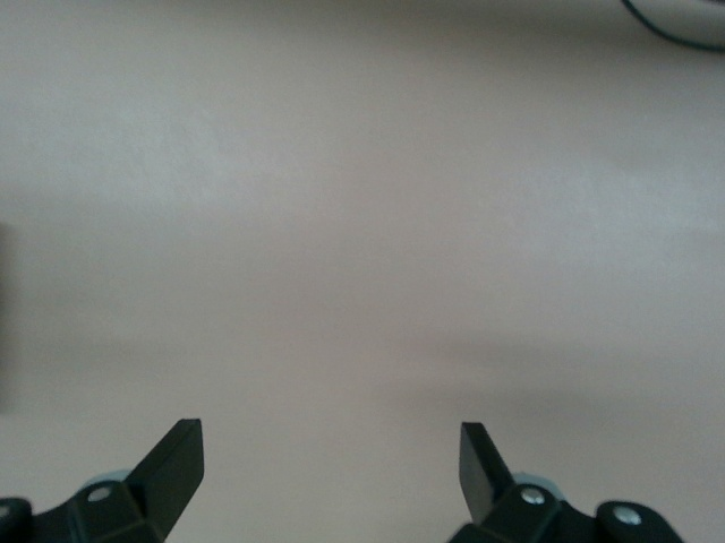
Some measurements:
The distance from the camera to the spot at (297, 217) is 56cm.
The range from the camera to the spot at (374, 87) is 55cm.
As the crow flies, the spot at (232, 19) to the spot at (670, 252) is 64cm.
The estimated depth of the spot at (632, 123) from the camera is 56cm.
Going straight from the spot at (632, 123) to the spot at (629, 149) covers 3cm.
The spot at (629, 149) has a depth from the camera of 56cm.
